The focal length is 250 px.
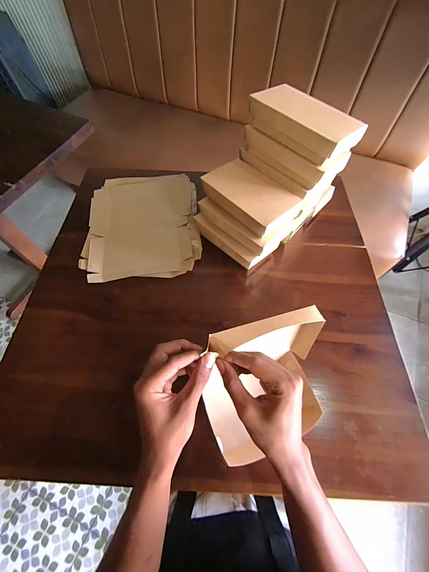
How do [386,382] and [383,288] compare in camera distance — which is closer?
[386,382]

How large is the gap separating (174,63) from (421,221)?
175.7cm

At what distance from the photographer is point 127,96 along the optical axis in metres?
1.556

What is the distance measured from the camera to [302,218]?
572 mm

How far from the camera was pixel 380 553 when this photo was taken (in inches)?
36.54

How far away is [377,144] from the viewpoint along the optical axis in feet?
3.851

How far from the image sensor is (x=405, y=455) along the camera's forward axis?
1.372ft

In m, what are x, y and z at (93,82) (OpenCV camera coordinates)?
(-0.753, -1.273, 1.538)

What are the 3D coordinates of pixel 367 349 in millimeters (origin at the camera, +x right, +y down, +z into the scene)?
(307, 128, 495)

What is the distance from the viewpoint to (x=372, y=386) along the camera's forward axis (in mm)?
466

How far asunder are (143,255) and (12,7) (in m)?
2.187

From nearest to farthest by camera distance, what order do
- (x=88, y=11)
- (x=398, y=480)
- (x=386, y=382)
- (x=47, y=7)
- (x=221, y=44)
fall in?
(x=398, y=480) → (x=386, y=382) → (x=221, y=44) → (x=88, y=11) → (x=47, y=7)

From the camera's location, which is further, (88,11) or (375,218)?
(88,11)

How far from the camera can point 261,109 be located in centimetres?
44.3

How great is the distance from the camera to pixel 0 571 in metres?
0.885

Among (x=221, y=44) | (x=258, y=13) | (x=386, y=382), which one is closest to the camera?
(x=386, y=382)

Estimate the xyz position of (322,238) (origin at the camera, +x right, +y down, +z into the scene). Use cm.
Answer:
(29.5, -13.1, 67.4)

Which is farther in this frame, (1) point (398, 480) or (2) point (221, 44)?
(2) point (221, 44)

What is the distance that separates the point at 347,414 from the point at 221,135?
4.730 ft

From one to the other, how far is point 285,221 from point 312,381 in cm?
31.7

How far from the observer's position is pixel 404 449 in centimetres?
42.3

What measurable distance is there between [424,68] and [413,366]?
129.3cm

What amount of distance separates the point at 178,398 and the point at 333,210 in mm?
675
